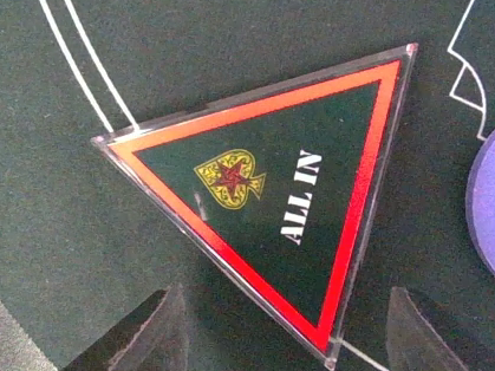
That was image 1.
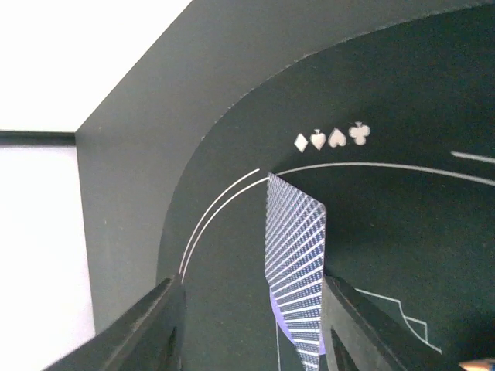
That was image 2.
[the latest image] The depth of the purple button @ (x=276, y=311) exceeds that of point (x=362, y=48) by 53 mm.
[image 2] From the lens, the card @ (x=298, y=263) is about 145 mm away.
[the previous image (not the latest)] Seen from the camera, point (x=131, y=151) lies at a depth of 103 mm.
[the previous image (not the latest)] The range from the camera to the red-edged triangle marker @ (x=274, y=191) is 101 mm.
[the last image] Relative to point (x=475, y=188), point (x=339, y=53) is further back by 35 mm.
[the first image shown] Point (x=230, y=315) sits 107 mm from the camera.
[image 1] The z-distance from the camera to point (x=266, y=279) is 104 mm.
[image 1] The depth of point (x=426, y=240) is 101 mm.
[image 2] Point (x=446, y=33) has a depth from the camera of 99 mm.
